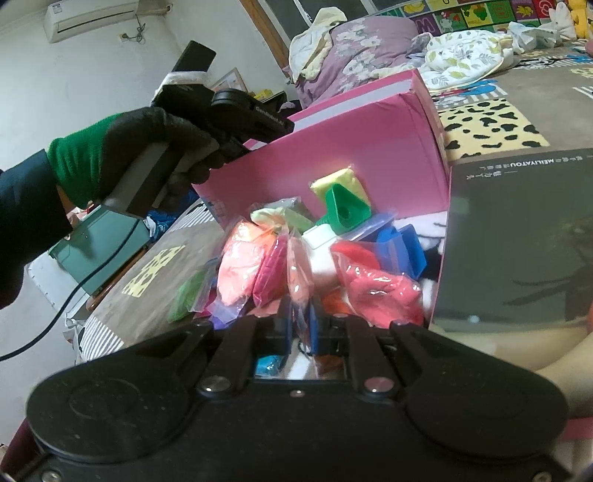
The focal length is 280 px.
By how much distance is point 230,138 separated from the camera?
0.254 m

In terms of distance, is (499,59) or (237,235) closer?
(237,235)

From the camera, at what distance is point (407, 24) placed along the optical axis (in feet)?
3.471

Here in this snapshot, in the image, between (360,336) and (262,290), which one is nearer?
(360,336)

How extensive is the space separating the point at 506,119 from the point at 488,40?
1.689 feet

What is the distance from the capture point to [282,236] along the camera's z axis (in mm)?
200

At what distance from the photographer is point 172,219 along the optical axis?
1.307 m

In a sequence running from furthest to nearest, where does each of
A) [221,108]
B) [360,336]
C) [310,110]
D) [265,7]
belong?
[265,7] → [310,110] → [221,108] → [360,336]

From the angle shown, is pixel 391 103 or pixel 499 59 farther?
pixel 499 59

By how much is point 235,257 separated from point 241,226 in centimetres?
5.1

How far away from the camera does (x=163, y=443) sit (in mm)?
36

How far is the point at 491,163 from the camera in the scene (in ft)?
0.586

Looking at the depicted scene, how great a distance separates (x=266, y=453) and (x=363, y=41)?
55.27 inches

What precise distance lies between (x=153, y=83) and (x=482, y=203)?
2.277m

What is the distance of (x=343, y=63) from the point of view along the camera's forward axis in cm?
106.6

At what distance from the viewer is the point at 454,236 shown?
14.7cm

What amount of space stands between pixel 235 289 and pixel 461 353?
0.174 m

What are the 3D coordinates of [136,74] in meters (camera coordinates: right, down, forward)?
(-1.226, -1.249, 1.549)

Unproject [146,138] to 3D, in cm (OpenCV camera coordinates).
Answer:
(-12.1, -8.0, 18.6)

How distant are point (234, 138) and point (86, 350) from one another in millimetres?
475

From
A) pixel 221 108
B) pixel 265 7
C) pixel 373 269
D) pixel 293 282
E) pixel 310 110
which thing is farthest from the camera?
pixel 265 7

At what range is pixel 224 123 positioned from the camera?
9.18 inches

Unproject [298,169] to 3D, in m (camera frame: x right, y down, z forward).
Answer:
(0.000, -0.064, 0.248)
